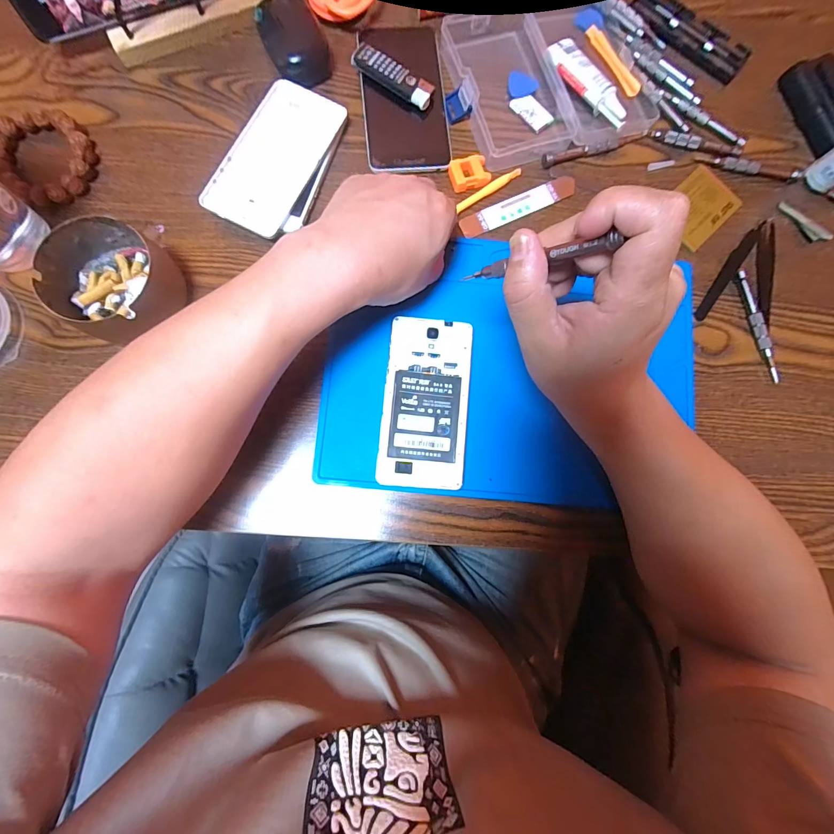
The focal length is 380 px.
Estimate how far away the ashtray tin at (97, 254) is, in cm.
30.1
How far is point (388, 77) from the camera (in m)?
0.34
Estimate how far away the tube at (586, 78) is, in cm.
35.8
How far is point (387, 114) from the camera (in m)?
0.35
